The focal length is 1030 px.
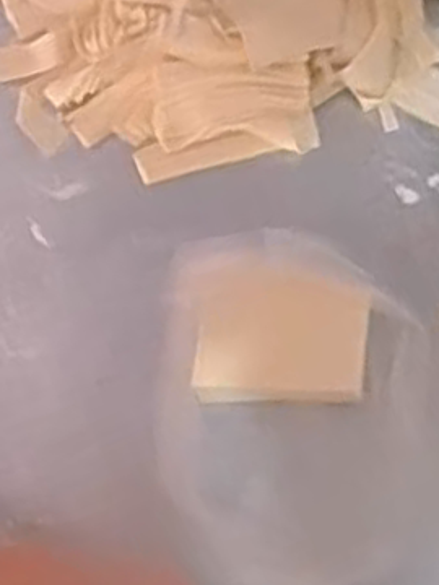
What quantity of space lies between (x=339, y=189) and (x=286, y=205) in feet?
0.124

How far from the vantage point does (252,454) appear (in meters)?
0.657

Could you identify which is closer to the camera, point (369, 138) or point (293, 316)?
point (293, 316)

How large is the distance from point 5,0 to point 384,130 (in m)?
0.289

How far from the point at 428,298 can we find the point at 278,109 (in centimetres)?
16.4

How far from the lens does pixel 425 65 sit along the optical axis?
0.730 meters

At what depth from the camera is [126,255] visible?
2.307 feet

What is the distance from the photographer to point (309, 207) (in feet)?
2.344

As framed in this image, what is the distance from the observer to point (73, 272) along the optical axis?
70.4cm

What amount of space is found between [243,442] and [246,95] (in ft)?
0.773

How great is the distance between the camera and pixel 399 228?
70.7 centimetres

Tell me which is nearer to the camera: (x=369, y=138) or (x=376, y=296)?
(x=376, y=296)

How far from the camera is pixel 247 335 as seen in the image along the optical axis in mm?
642

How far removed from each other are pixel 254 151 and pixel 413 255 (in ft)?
0.430

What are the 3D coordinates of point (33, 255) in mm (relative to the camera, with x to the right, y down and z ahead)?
(-125, -24, 709)

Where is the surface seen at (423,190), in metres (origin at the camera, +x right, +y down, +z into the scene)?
(0.141, -0.070, 0.709)

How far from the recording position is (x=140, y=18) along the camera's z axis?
727 mm

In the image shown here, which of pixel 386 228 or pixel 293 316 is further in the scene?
pixel 386 228

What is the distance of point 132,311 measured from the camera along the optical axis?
27.23 inches

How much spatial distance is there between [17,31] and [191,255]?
0.760 ft

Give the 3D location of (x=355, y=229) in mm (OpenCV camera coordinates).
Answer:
(94, -43, 709)
